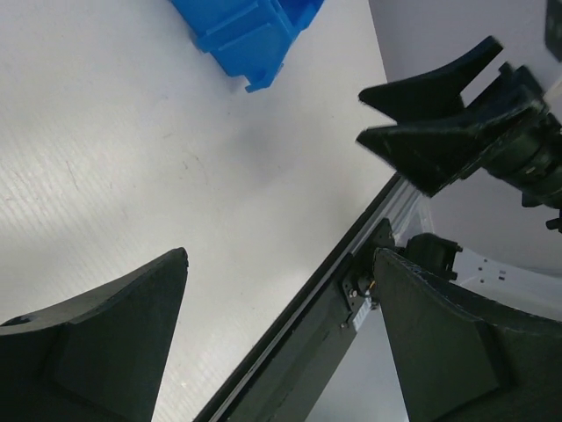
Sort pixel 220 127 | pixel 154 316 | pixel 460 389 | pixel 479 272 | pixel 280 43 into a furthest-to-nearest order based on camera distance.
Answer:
pixel 479 272
pixel 220 127
pixel 280 43
pixel 154 316
pixel 460 389

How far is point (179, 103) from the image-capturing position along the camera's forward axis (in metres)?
0.346

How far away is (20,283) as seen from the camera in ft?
0.821

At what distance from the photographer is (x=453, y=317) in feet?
0.263

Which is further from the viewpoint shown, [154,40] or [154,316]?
[154,40]

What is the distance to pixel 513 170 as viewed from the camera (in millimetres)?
291

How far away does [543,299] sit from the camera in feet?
1.555

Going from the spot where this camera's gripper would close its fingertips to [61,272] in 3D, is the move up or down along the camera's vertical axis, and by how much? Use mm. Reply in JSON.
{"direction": "down", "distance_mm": 28}

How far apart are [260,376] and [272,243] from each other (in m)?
0.168

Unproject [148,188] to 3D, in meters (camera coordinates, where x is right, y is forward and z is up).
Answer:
(-0.127, 0.323, 0.026)

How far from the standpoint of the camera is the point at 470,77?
1.001 feet

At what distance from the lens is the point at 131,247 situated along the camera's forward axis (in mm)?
311

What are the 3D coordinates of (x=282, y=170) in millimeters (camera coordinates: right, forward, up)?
(-1, 461, 60)

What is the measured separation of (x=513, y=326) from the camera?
67 mm

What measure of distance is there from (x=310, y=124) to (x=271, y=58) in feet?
0.585

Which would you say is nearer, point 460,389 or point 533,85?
point 460,389

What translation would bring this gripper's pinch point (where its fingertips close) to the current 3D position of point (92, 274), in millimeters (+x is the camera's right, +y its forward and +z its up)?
(-158, 138, -32)

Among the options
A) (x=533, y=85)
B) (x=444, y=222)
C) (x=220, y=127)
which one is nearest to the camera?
(x=533, y=85)

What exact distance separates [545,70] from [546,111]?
0.484 m

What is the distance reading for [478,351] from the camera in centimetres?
7.0

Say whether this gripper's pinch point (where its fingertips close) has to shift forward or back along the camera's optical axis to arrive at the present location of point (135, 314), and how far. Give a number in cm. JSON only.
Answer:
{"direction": "back", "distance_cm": 5.1}

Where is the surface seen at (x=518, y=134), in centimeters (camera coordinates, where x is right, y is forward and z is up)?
(16.3, 23.7, 5.7)

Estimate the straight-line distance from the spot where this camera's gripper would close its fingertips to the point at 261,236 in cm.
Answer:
28.5

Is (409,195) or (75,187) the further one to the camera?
(409,195)

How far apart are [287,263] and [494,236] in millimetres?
587

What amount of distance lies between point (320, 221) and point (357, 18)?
36.8 centimetres

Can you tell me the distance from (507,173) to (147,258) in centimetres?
33.3
